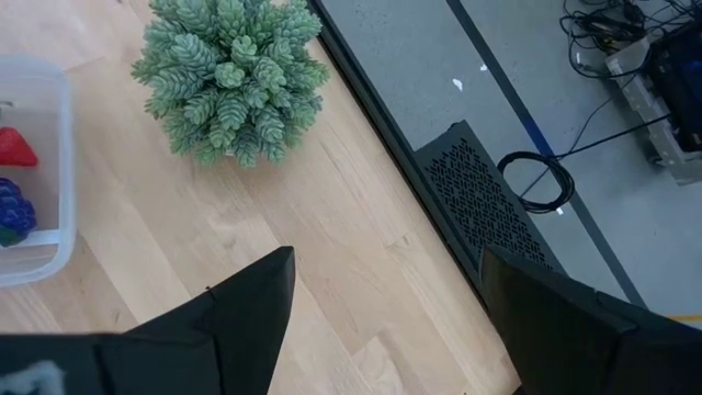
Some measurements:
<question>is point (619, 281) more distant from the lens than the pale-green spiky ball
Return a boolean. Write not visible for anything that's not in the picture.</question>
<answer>true</answer>
